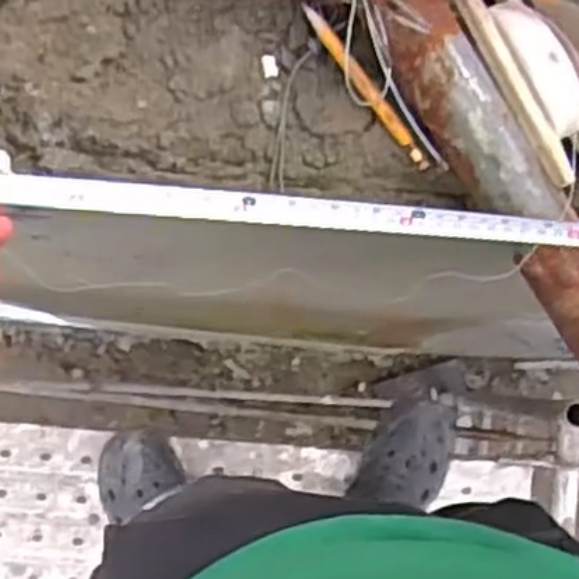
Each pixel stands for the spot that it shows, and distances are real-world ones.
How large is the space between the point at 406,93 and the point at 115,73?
186 millimetres

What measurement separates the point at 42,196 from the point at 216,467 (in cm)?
90.3

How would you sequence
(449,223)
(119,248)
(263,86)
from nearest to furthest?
(449,223) < (263,86) < (119,248)

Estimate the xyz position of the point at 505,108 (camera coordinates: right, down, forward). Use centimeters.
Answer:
(13.2, -11.0, 58.9)

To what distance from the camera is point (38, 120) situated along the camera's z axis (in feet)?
2.078

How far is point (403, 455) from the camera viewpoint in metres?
1.381

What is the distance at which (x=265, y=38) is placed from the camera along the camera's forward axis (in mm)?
635

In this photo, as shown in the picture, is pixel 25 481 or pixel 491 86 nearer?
pixel 491 86

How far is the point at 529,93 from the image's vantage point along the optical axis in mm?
589

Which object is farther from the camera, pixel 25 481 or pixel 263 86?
pixel 25 481

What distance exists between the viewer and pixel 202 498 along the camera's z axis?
2.191 feet

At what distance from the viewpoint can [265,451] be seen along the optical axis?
1.432 m

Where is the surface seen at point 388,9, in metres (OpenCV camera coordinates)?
(0.058, -0.164, 0.574)

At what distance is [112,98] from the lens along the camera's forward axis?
2.066 ft

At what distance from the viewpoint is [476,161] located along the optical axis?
0.586 metres

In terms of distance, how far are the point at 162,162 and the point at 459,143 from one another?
193 mm

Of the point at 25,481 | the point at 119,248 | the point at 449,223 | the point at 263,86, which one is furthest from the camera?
the point at 25,481

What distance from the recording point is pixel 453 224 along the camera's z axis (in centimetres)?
57.2

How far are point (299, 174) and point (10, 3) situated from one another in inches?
8.14

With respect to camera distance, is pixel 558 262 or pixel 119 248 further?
pixel 119 248

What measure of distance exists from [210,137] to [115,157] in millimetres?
63

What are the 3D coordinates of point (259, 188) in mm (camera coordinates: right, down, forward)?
(-19, -66, 641)

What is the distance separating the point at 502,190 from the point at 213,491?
29.2 cm
